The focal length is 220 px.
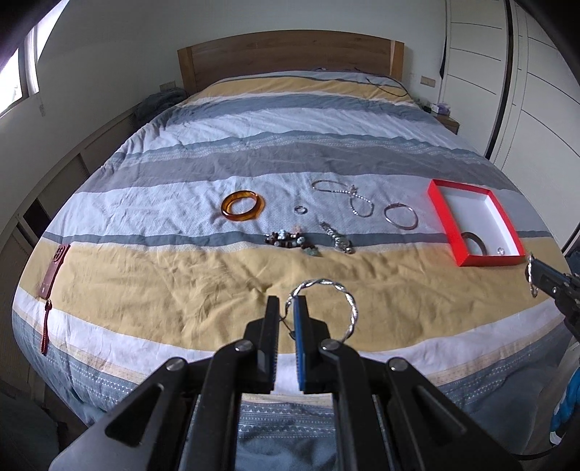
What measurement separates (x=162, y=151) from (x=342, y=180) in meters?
0.622

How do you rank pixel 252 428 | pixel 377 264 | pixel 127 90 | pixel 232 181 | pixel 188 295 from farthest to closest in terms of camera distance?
1. pixel 127 90
2. pixel 232 181
3. pixel 377 264
4. pixel 188 295
5. pixel 252 428

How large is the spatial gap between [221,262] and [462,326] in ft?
1.257

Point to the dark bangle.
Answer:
(473, 241)

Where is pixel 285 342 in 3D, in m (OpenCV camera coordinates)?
(-0.001, 0.116, 0.243)

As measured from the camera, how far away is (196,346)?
0.246 metres

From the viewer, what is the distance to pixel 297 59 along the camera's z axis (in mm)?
1296

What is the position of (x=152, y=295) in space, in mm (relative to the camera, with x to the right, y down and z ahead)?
(-208, 79, 293)

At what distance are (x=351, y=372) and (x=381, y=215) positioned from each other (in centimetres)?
37.7

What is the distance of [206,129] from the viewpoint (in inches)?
29.72

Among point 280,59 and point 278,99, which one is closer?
point 278,99

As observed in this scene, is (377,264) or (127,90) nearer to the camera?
(377,264)

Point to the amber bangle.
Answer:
(243, 205)

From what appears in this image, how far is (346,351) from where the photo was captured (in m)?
0.071

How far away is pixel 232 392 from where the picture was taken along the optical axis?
5.1 cm

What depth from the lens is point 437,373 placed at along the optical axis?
0.197 m

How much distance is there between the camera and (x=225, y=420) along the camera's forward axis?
41 millimetres

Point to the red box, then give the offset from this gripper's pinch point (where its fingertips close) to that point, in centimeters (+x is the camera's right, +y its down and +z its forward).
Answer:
[440,217], offset (31.1, -8.9, 23.9)

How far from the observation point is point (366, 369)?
0.218ft

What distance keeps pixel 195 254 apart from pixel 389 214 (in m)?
0.356
